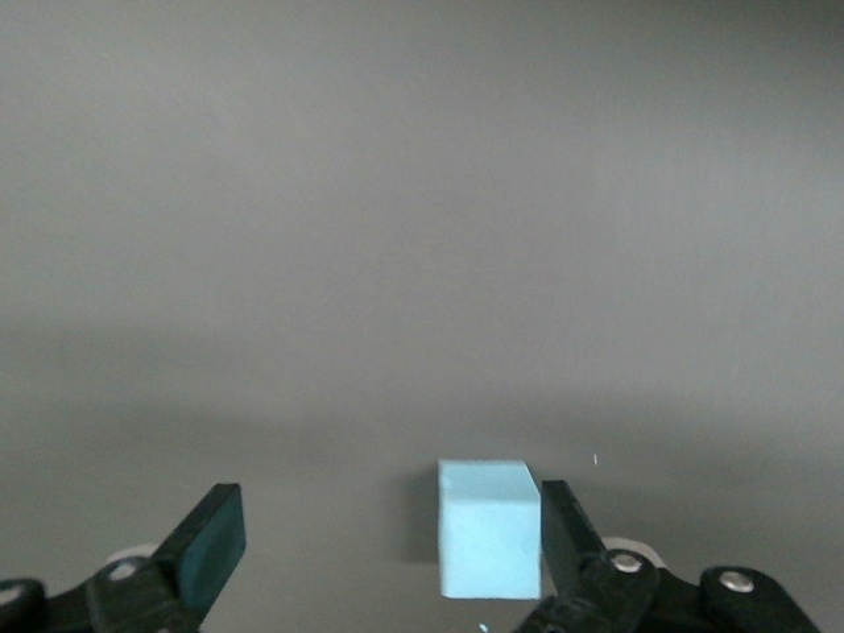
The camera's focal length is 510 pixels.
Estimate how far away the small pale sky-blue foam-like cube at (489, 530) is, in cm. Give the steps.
Real size ~ 8.2 cm
Opposite edges: (489, 462), (489, 598)
Apparent size = 598 - 462 = 136 px
Depth = focal length * real size / apparent size = 510 * 8.2 / 136 = 30.8 cm
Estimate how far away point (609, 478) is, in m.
0.352
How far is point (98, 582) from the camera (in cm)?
10.2
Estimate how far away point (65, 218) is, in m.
0.333
